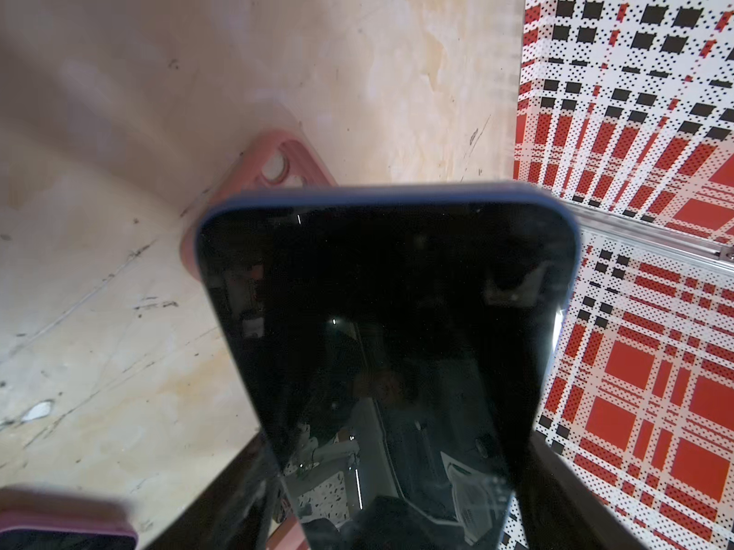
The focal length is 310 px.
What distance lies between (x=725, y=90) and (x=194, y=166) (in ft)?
1.957

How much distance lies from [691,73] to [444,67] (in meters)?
0.380

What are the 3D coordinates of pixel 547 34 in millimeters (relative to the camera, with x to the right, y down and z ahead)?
(261, -324, 417)

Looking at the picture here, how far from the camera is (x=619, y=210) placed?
0.609 meters

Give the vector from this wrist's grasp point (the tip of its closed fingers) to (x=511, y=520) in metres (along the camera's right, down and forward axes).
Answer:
(0.179, 0.248, 0.293)

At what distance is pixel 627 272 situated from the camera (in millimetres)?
613

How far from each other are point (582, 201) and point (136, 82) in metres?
0.784

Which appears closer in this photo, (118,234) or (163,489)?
(118,234)

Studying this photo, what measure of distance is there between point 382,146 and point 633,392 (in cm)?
67.5

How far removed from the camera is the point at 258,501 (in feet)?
0.280

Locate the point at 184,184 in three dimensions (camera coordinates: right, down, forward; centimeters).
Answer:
(-6.8, -3.2, 12.5)

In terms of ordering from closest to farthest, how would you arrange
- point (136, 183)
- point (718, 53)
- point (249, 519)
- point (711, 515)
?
point (249, 519)
point (136, 183)
point (718, 53)
point (711, 515)

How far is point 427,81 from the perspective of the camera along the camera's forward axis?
234mm

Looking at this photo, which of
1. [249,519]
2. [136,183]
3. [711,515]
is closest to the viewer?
[249,519]

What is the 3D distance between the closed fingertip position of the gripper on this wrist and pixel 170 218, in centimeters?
11.3

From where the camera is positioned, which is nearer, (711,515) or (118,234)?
(118,234)

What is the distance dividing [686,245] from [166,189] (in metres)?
0.851

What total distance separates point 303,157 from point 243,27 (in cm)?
5.5

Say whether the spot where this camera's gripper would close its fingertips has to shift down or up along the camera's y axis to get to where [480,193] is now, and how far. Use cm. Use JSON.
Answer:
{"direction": "up", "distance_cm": 6.4}

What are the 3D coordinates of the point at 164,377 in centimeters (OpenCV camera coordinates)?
(-8.9, 4.3, 14.8)

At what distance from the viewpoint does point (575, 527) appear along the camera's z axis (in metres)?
0.059

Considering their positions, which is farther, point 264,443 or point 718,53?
point 718,53

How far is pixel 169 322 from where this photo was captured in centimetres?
14.1

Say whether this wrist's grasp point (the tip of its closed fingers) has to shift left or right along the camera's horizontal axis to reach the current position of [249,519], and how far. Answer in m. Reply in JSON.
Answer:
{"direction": "left", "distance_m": 0.038}

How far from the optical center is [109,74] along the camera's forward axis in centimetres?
9.8

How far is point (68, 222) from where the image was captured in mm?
104

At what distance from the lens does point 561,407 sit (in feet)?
1.946
